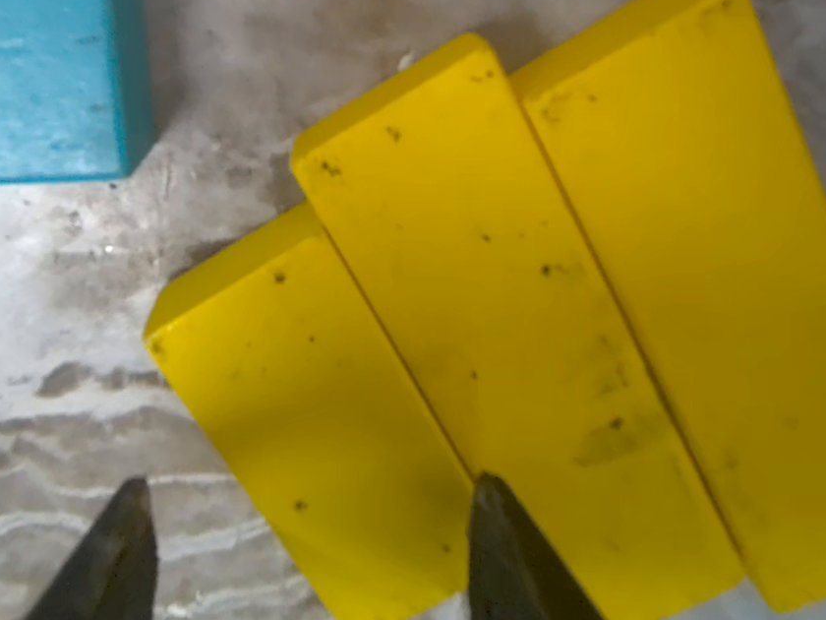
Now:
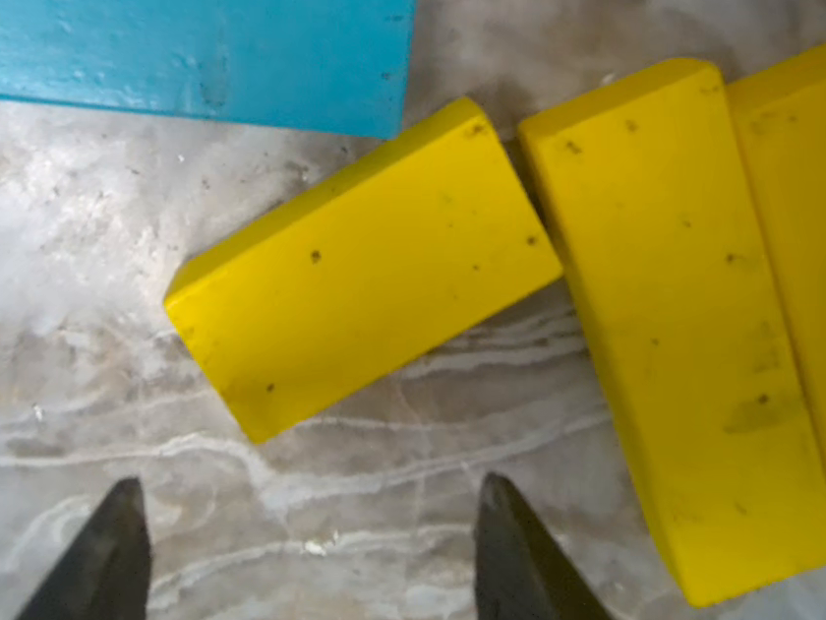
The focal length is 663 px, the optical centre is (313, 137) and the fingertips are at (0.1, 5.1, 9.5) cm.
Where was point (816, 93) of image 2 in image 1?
[617, 64]
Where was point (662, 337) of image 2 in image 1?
[481, 369]
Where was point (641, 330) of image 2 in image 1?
[455, 364]
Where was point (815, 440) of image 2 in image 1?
[690, 460]
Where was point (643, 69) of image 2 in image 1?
[432, 51]
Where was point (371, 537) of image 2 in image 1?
[236, 594]
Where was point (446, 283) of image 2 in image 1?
[232, 331]
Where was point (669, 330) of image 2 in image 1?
[487, 360]
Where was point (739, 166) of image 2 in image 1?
[539, 161]
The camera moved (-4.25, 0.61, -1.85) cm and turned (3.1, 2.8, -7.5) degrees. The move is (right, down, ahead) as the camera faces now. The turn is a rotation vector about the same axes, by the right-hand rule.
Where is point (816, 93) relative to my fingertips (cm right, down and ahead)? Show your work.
Match in image 1: (617, 64)
Lens distortion: small
Corrected for the turn = (617, 64) rotated by (-3.1, -2.8, 7.5) degrees = (582, 138)
Disparity in x = 582 − 816 = -234 px
Pixels from centre = 582 − 313 = 269 px
Depth = (focal length × move right − pixels from centre × move ahead) ÷ disparity = (663 × (-4.25) − 269 × (-1.85)) ÷ (-234) = (-2817.75 − (-497.65)) ÷ (-234) = -2320.1 ÷ (-234) = 9.9 cm
Right of the camera = (x − centre x) × depth ÷ focal length = (816 − 313) × 9.9 ÷ 663 = 7.5 cm
Down from the camera = (y − centre y) × depth ÷ focal length = (93 − 137) × 9.9 ÷ 663 = -0.7 cm
From the fingertips = (right, down, depth) − fingertips = (7.5, -0.7, 9.9) − (0.1, 5.1, 9.5) = (7.4, -5.8, 0.4) cm
Is that point where the fingertips would close? no
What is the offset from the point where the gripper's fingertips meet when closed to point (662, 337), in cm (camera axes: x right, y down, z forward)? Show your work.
Match in image 1: (481, 369)
Lens distortion: small
Corrected for the turn = (481, 369) rotated by (-3.1, -2.8, 7.5) degrees = (416, 426)
Disparity in x = 416 − 662 = -246 px
Pixels from centre = 416 − 313 = 103 px
Depth = (focal length × move right − pixels from centre × move ahead) ÷ disparity = (663 × (-4.25) − 103 × (-1.85)) ÷ (-246) = (-2817.75 − (-190.55)) ÷ (-246) = -2627.2 ÷ (-246) = 10.7 cm
Right of the camera ≈ 5.7 cm
Down from the camera ≈ 3.0 cm
From the fingertips = (right, down, depth) − fingertips = (5.7, 3.0, 10.7) − (0.1, 5.1, 9.5) = (5.6, -2.1, 1.2) cm
Is that point where the fingertips would close? no
